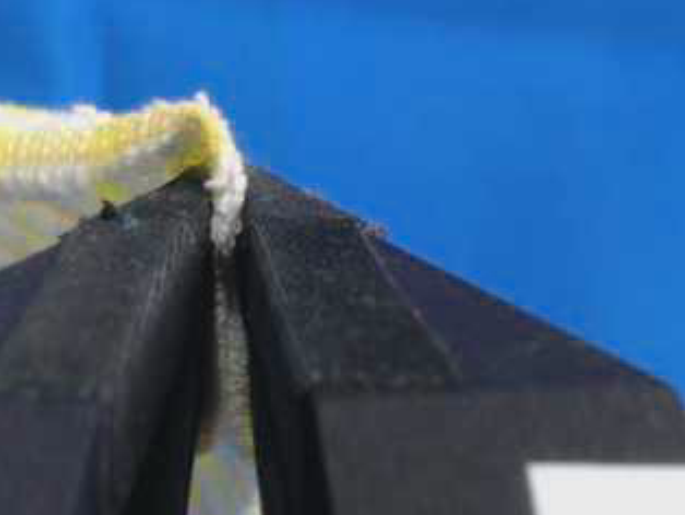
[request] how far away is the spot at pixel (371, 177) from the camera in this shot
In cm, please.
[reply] 33.8 centimetres
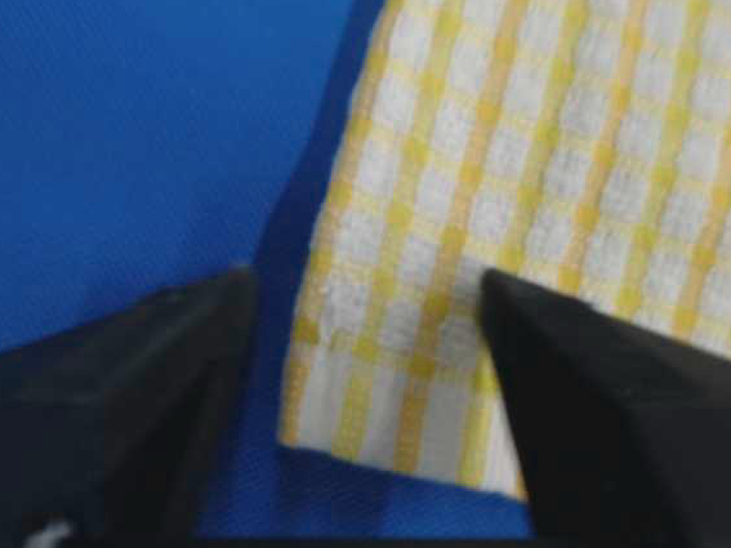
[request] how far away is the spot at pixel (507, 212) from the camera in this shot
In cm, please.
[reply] 16.5 centimetres
